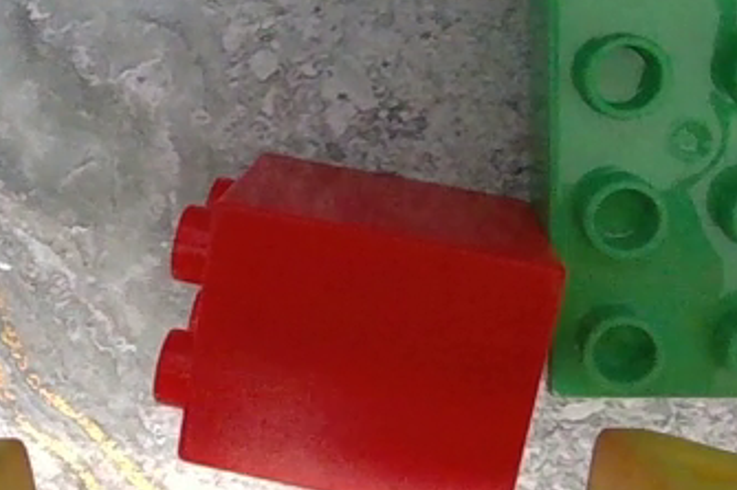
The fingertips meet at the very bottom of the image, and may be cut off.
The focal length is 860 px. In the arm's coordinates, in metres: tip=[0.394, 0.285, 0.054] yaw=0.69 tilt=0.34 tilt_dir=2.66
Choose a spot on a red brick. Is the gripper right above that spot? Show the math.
Red brick: at (357, 337)
Going straight down, the gripper lands at: (318, 461)
Gap right in the image ≈ 0.005 m
Gap up in the image ≈ 0.014 m
Image right, in the arm's axes = (cos(yaw), sin(yaw)) = (cos(0.69), sin(0.69)) = (0.771, 0.637)
Image up, in the arm's axes = (-sin(yaw), cos(yaw)) = (-0.637, 0.771)
Move = gap right · image right + gap up · image up = 0.005 · (0.771, 0.637) + 0.014 · (-0.637, 0.771) = (-0.005, 0.014) m
Target = tip + move = (0.394, 0.285) + (-0.005, 0.014) = (0.389, 0.299) m
Distance to move = √((-0.005)² + 0.014²) = 0.015 m
Lined up (within 0.02 m)? 0.015 < 0.02, so yes
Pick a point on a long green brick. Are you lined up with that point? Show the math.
Long green brick: at (691, 119)
Going straight down, the gripper lands at: (318, 461)
Gap right in the image ≈ 0.042 m
Gap up in the image ≈ 0.037 m
Image right, in the arm's axes = (cos(yaw), sin(yaw)) = (cos(0.69), sin(0.69)) = (0.771, 0.637)
Image up, in the arm's axes = (-sin(yaw), cos(yaw)) = (-0.637, 0.771)
Move = gap right · image right + gap up · image up = 0.042 · (0.771, 0.637) + 0.037 · (-0.637, 0.771) = (0.009, 0.055) m
Target = tip + move = (0.394, 0.285) + (0.009, 0.055) = (0.403, 0.340) m
Distance to move = √(0.009² + 0.055²) = 0.056 m
Lined up (within 0.02 m)? 0.056 ≥ 0.02, so no
